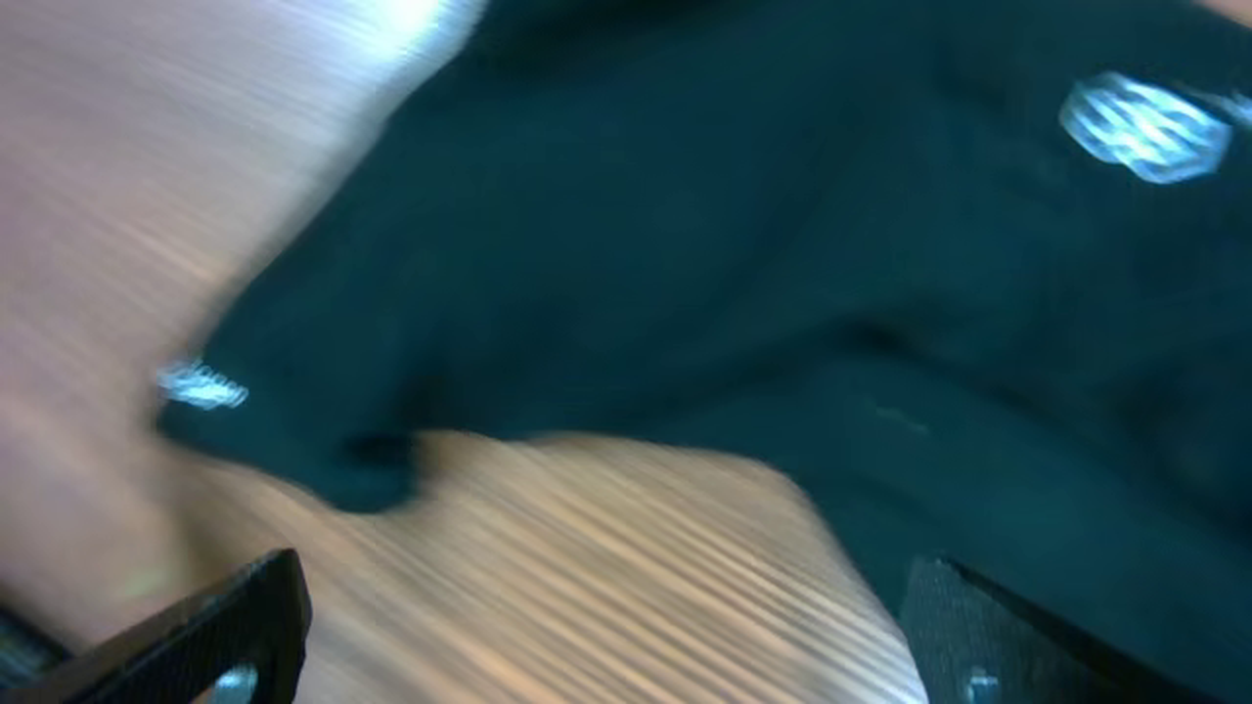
Q1. Set the gripper width for the white logo: how wide is it? [centimetres]
A1. 2.4

Q2. What's the depth of the white logo in this frame? [centimetres]
A2. 19.0

